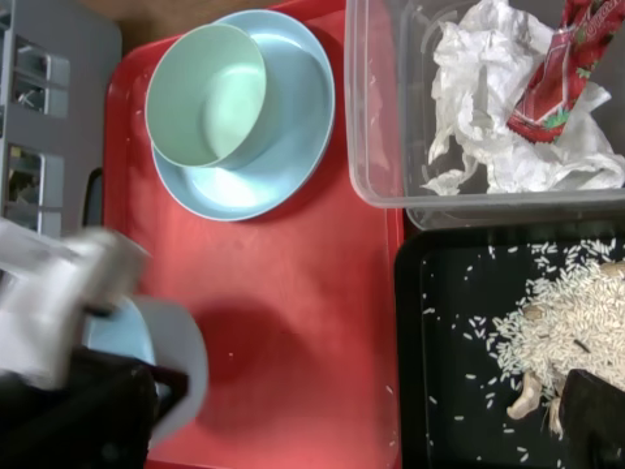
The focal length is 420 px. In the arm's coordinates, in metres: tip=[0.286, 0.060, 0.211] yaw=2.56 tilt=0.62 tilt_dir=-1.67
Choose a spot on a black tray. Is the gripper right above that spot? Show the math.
Black tray: at (468, 292)
Going straight down, the gripper lands at: (455, 316)
Gap right in the picture ≈ 0.009 m
Gap up in the picture ≈ 0.017 m
Picture right, in the arm's axes = (cos(yaw), sin(yaw)) = (cos(2.56), sin(2.56)) = (-0.836, 0.549)
Picture up, in the arm's axes = (-sin(yaw), cos(yaw)) = (-0.549, -0.836)
Move = gap right · picture right + gap up · picture up = 0.009 · (-0.836, 0.549) + 0.017 · (-0.549, -0.836) = (-0.017, -0.009) m
Target = tip + move = (0.286, 0.060) + (-0.017, -0.009) = (0.269, 0.051) m
Distance to move = √((-0.017)² + (-0.009)²) = 0.019 m
Lined up (within 0.02 m)? 0.019 < 0.02, so yes
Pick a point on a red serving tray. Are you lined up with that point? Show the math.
Red serving tray: at (279, 278)
Going straight down, the gripper lands at: (455, 316)
Gap right in the picture ≈ -0.142 m
Gap up in the picture ≈ 0.027 m
Picture right, in the arm's axes = (cos(yaw), sin(yaw)) = (cos(2.56), sin(2.56)) = (-0.836, 0.549)
Picture up, in the arm's axes = (-sin(yaw), cos(yaw)) = (-0.549, -0.836)
Move = gap right · picture right + gap up · picture up = -0.142 · (-0.836, 0.549) + 0.027 · (-0.549, -0.836) = (0.104, -0.101) m
Target = tip + move = (0.286, 0.060) + (0.104, -0.101) = (0.390, -0.041) m
Distance to move = √(0.104² + (-0.101)²) = 0.145 m
Lined up (within 0.02 m)? 0.145 ≥ 0.02, so no
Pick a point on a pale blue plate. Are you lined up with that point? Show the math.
Pale blue plate: at (229, 196)
Going straight down, the gripper lands at: (455, 316)
Gap right in the picture ≈ -0.192 m
Gap up in the picture ≈ 0.099 m
Picture right, in the arm's axes = (cos(yaw), sin(yaw)) = (cos(2.56), sin(2.56)) = (-0.836, 0.549)
Picture up, in the arm's axes = (-sin(yaw), cos(yaw)) = (-0.549, -0.836)
Move = gap right · picture right + gap up · picture up = -0.192 · (-0.836, 0.549) + 0.099 · (-0.549, -0.836) = (0.106, -0.188) m
Target = tip + move = (0.286, 0.060) + (0.106, -0.188) = (0.392, -0.128) m
Distance to move = √(0.106² + (-0.188)²) = 0.216 m
Lined up (within 0.02 m)? 0.216 ≥ 0.02, so no
